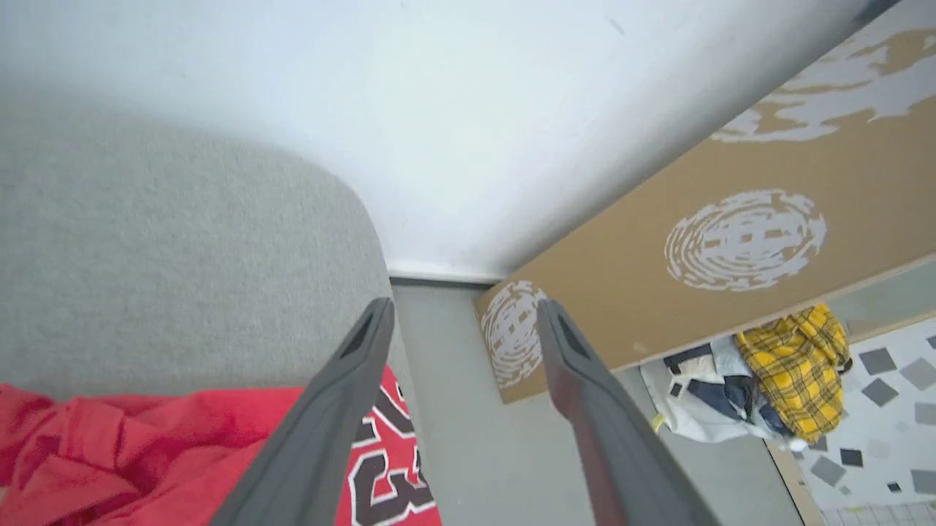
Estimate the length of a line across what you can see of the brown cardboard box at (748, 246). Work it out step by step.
Real size: about 23.5 cm
Edge pixels: (684, 154), (793, 310)
Apparent size = sqrt((793 - 684)^2 + (310 - 154)^2) = 190 px
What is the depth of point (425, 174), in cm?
52.5
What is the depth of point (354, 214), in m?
0.36
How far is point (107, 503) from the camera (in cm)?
12.9
